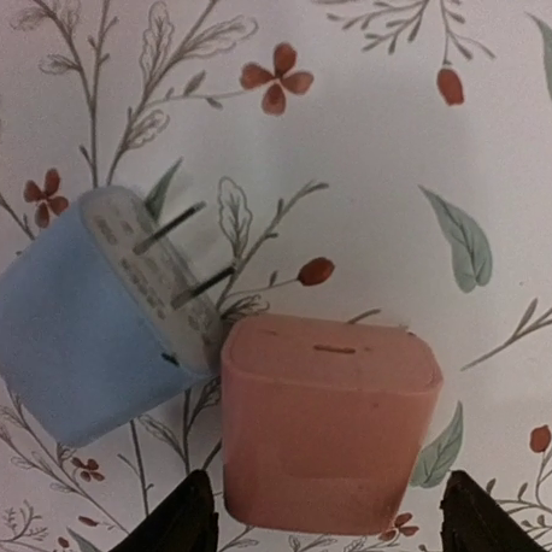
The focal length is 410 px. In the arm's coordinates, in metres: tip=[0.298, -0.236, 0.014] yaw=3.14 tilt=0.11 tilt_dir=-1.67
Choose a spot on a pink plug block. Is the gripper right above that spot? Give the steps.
Pink plug block: pixel (329, 400)
Going straight down, the gripper lands at: (329, 495)
Error right in the picture ≈ 0.000 m
Error up in the picture ≈ 0.039 m
Picture right, in the arm's axes = (cos(yaw), sin(yaw)) = (cos(3.14), sin(3.14)) = (-1.000, 0.002)
Picture up, in the arm's axes = (-sin(yaw), cos(yaw)) = (-0.002, -1.000)
Move = error right × picture right + error up × picture up = 0.000 × (-1.000, 0.002) + 0.039 × (-0.002, -1.000) = (0.000, -0.039) m
Target = tip + move = (0.298, -0.236) + (0.000, -0.039) = (0.298, -0.275) m
Distance to move = √(0.000² + (-0.039)²) = 0.039 m
Lined up (within 0.02 m)? 0.039 ≥ 0.02, so no
